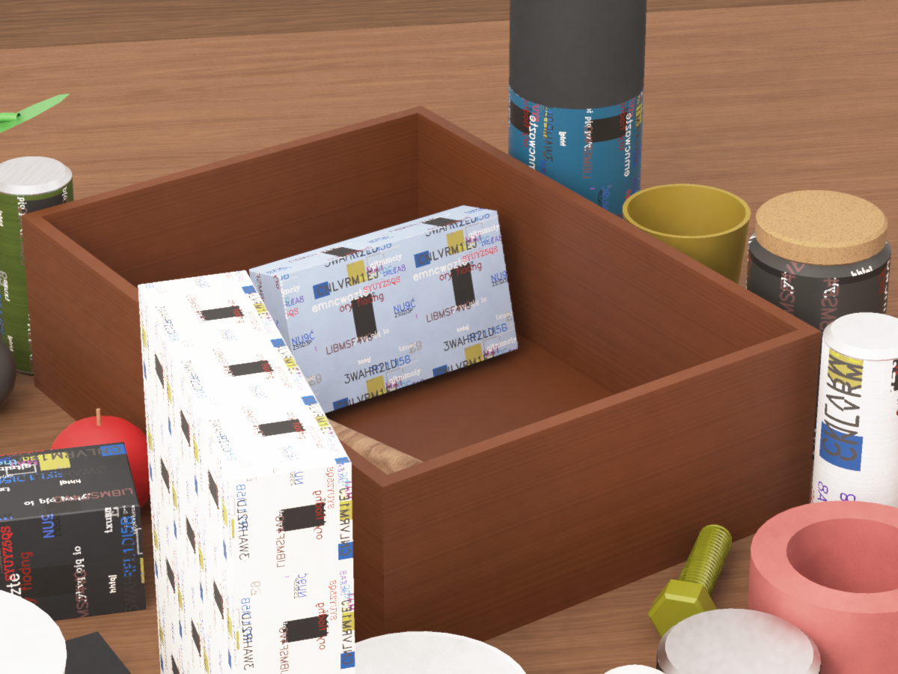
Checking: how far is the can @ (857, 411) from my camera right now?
~5.1 feet.

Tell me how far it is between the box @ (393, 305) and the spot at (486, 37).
~2.0 feet.

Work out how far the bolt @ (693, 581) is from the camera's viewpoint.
~5.0 feet.

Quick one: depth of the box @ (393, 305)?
~5.7 feet.

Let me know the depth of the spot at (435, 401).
~5.7 feet.

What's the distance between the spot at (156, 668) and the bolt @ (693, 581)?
~1.0 feet.

